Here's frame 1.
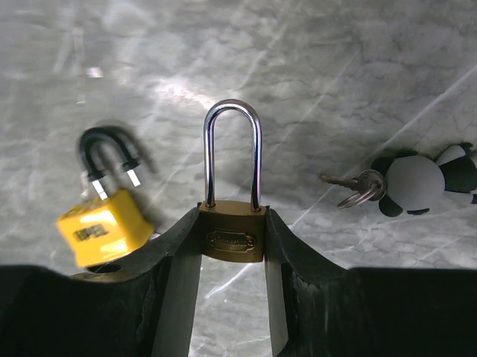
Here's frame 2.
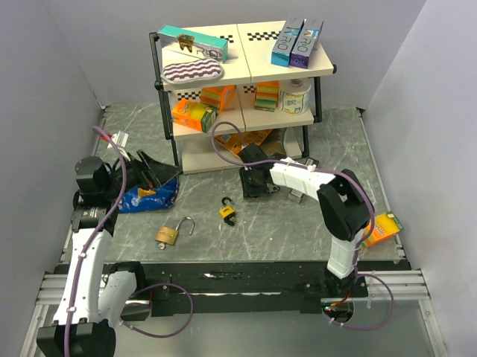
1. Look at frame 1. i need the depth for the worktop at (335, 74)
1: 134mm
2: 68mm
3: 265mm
1
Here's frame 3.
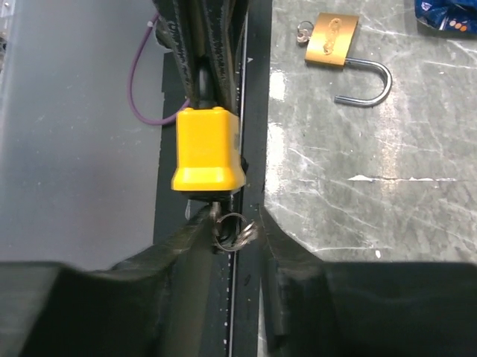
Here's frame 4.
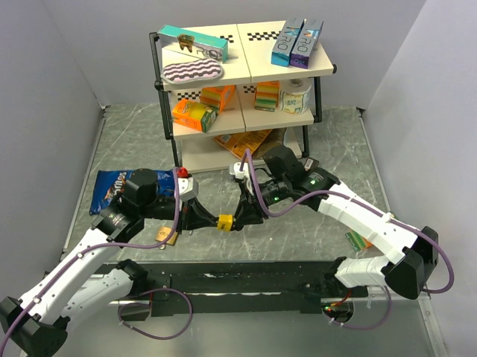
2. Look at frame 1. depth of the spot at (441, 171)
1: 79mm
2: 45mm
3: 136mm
3
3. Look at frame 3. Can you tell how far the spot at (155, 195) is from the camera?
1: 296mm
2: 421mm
2
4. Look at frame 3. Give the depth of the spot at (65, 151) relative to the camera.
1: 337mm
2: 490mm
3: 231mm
2
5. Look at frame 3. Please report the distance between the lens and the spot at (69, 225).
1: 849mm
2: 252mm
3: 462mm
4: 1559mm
3
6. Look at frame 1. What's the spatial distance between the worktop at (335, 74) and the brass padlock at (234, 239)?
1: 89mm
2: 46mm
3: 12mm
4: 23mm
1
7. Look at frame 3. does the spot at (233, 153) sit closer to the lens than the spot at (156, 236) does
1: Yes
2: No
1
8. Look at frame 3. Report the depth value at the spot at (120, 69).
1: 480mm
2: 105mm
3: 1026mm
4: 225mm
1
